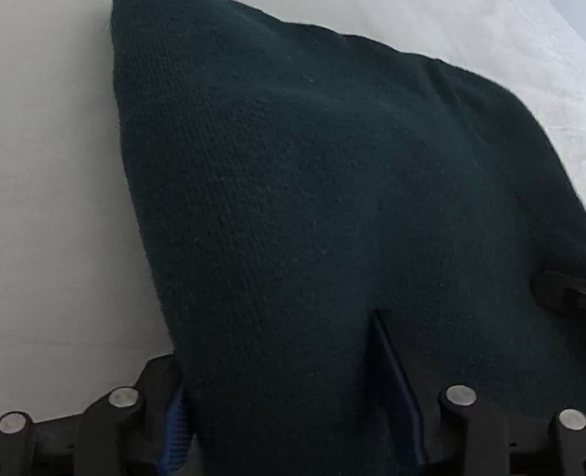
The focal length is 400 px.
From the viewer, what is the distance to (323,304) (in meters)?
0.12

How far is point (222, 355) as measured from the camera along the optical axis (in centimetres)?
10.5

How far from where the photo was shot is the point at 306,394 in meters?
0.11

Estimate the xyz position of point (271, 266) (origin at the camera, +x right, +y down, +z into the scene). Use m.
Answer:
(-0.006, 0.008, 0.117)

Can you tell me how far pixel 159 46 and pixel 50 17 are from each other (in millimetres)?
129

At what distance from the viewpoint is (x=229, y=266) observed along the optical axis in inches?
4.42

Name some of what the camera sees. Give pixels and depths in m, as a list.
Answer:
- dark green knitted sweater (321, 191): 0.141 m

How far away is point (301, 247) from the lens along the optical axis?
0.12 m

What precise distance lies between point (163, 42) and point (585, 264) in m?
0.24

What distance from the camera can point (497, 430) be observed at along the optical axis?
0.07 meters

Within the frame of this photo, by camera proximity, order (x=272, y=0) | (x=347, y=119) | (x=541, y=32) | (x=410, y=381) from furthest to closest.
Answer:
(x=541, y=32) → (x=272, y=0) → (x=347, y=119) → (x=410, y=381)

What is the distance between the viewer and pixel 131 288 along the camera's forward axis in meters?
0.15

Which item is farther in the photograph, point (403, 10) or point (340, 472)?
point (403, 10)

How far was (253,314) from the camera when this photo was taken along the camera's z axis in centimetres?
10.9

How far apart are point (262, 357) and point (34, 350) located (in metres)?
0.10

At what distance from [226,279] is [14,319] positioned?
95 mm

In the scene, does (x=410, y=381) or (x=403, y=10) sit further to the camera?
(x=403, y=10)

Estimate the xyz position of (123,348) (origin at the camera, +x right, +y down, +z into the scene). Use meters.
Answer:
(-0.066, 0.044, 0.143)
